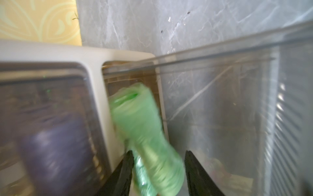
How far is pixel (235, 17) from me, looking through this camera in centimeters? approximately 9.0 cm
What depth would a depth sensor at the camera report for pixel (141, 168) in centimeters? approximately 9.1 cm
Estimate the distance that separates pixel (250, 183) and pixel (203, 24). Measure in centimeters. approximately 15.6 cm
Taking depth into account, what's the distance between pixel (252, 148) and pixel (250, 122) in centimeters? approximately 2.4 cm
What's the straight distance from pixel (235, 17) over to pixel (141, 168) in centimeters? approximately 14.1 cm
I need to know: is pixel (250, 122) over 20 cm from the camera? no
